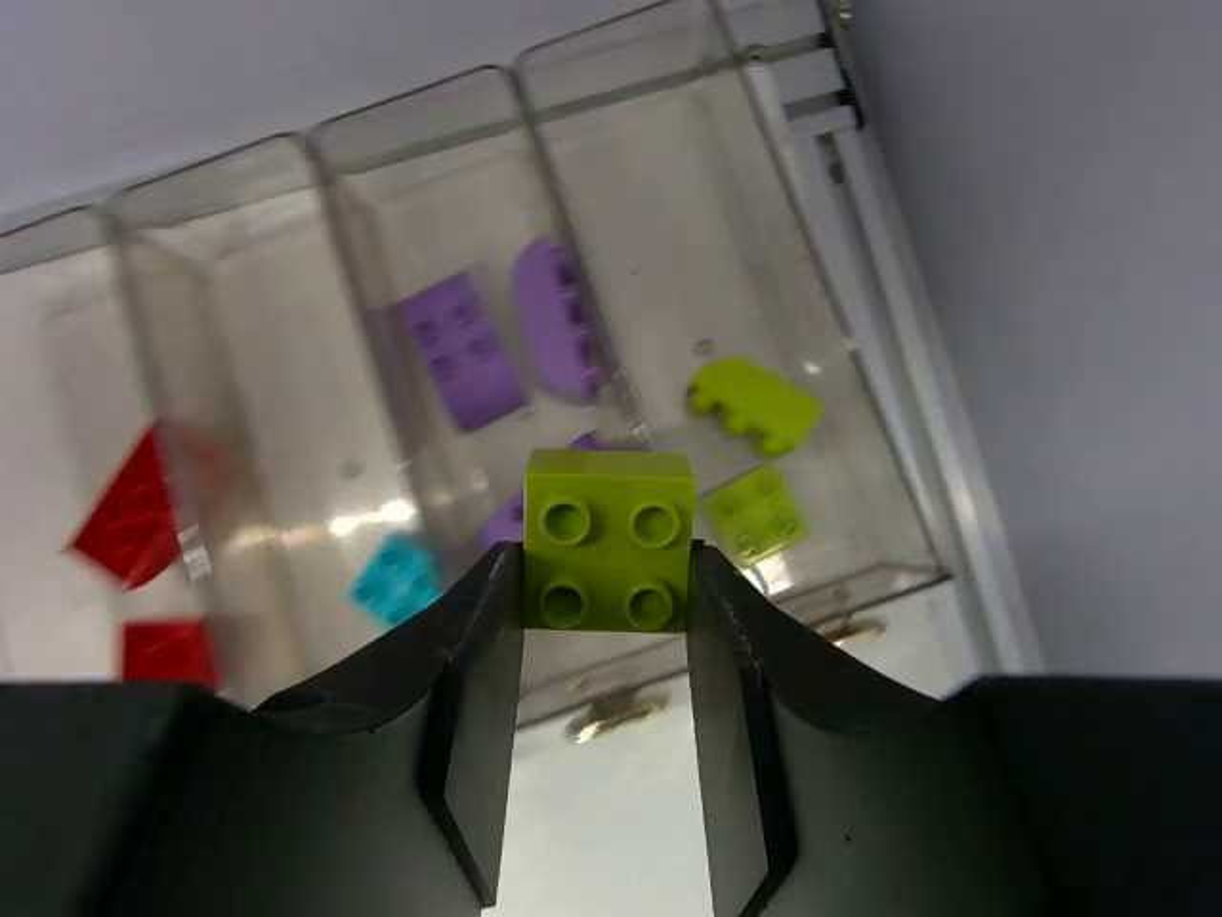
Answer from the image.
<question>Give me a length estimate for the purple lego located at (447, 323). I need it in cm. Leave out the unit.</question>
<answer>5.9</answer>
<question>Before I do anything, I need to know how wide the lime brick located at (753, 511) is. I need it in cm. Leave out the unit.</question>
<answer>3.1</answer>
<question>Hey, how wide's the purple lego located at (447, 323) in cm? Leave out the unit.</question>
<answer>2.9</answer>
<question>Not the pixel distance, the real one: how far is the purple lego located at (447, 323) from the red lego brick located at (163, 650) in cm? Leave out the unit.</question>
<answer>16.8</answer>
